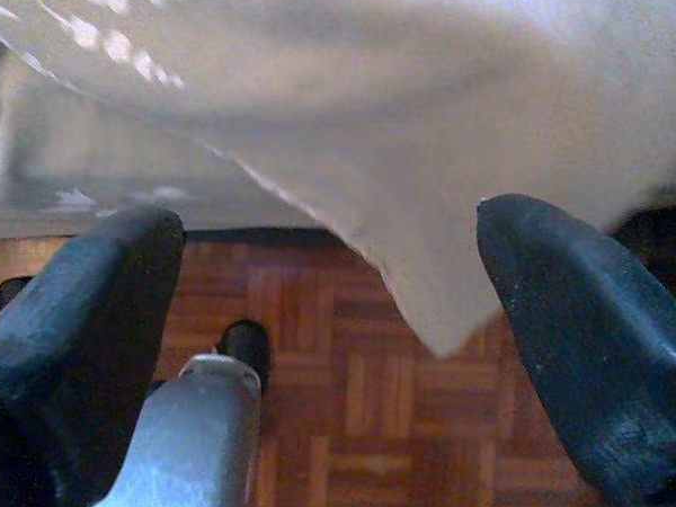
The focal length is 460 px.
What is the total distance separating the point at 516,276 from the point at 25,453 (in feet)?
0.268

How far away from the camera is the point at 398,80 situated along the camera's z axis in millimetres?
136

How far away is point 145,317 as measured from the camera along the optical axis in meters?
0.080

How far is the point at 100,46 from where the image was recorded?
0.172 m

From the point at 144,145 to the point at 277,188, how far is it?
9.1cm

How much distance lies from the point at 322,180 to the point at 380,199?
2.6 cm

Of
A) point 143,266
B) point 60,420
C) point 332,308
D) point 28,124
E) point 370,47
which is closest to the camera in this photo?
point 60,420

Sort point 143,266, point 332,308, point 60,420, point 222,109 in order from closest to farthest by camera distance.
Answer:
point 60,420
point 143,266
point 222,109
point 332,308

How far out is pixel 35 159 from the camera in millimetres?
252

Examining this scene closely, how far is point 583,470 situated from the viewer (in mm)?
69

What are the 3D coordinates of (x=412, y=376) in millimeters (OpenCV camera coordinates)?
(111, 184, 675)

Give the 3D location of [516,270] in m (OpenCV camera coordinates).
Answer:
(0.034, 0.003, 0.086)

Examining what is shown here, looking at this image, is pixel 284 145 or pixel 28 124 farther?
pixel 28 124

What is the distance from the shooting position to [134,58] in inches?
6.62

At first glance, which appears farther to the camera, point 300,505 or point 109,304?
point 300,505

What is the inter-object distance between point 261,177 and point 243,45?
2.97 inches

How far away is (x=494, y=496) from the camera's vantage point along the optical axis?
0.723 metres

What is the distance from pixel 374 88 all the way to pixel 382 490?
71.6cm

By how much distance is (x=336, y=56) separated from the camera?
13.2cm

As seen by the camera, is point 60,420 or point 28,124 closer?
point 60,420

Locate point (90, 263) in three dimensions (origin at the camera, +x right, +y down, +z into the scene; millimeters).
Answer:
(-37, 1, 67)

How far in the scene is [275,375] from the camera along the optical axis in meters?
0.676

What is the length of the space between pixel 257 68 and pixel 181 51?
30 millimetres
